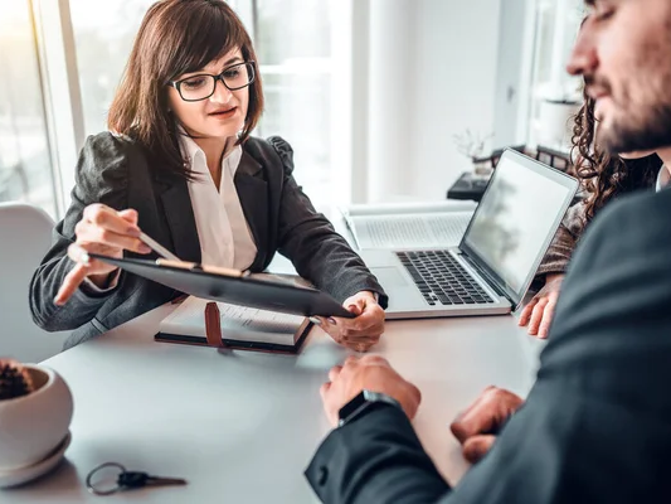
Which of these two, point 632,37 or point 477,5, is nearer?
point 632,37

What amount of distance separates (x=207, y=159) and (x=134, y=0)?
1.61m

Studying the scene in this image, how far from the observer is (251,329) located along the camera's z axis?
105 centimetres

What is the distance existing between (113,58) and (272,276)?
1773 mm

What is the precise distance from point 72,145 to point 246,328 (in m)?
1.41

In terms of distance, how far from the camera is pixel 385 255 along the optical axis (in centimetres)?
151

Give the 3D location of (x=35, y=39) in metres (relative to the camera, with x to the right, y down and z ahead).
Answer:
(-0.97, -0.69, 2.06)

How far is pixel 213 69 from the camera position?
4.28 feet

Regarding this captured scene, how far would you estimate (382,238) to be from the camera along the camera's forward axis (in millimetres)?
1645

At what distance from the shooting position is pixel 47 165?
7.32 feet

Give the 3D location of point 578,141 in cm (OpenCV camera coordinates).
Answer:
(53, -24, 141)

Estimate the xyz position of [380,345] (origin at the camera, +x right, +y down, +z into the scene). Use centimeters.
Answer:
(7, 15, 106)

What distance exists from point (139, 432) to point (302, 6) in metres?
3.44

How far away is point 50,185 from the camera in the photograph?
7.41ft

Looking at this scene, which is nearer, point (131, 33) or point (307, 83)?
point (131, 33)

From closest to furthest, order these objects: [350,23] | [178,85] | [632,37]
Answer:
1. [632,37]
2. [178,85]
3. [350,23]

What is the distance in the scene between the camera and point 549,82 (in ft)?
12.0

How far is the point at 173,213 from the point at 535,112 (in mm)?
2918

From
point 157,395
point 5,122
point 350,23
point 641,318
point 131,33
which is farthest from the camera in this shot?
point 350,23

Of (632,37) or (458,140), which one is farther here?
(458,140)

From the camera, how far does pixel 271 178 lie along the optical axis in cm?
152

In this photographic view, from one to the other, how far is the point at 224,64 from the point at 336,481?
96 cm

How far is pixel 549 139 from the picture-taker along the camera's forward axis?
2925 mm
